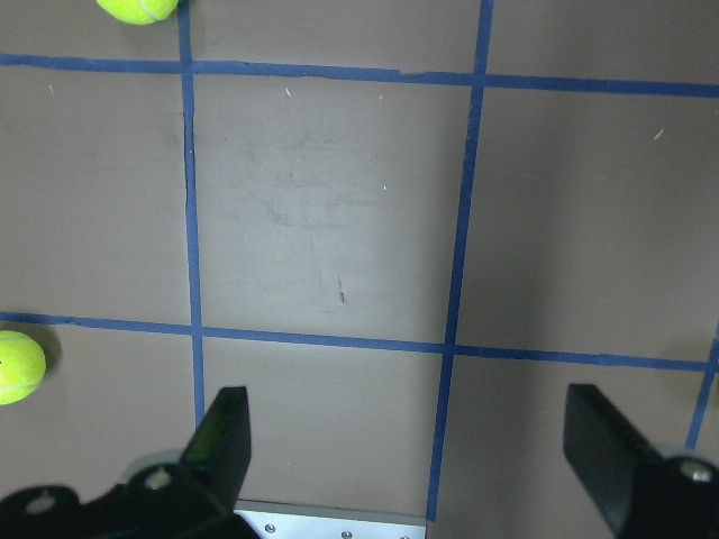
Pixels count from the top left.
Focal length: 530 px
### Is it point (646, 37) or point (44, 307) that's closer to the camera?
Point (646, 37).

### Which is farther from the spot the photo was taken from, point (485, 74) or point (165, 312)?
Point (165, 312).

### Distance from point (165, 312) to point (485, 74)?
~35.5 cm.

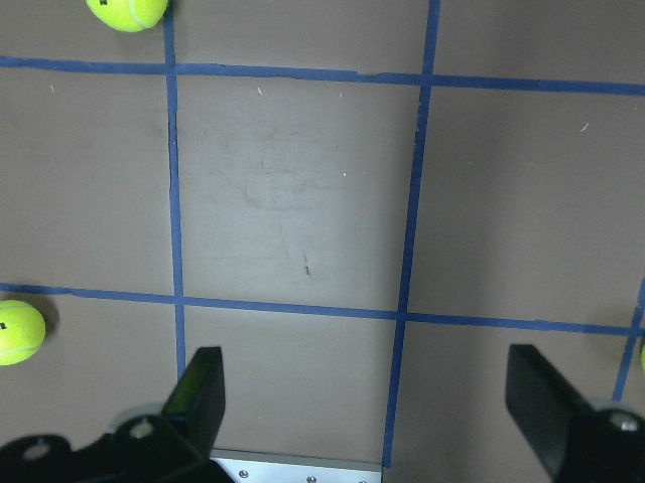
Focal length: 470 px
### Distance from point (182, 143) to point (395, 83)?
~21.2 cm.

